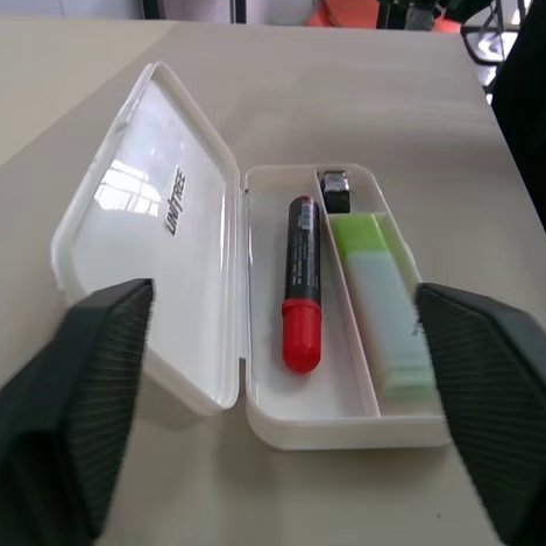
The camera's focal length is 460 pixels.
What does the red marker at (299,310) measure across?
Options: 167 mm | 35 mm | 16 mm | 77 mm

16 mm

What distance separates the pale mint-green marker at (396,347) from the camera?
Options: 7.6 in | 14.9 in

7.6 in

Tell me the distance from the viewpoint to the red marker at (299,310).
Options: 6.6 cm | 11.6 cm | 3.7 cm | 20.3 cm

20.3 cm

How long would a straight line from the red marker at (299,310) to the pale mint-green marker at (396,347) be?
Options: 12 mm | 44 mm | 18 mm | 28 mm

44 mm

